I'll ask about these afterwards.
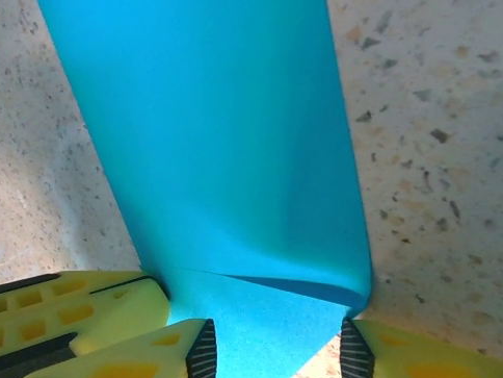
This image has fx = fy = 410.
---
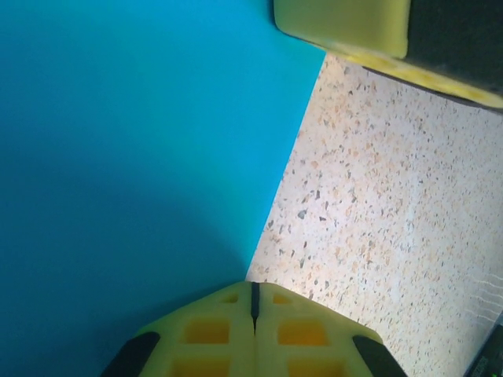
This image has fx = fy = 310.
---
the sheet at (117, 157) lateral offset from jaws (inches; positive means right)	-1.2
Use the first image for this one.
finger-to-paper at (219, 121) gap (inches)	2.1
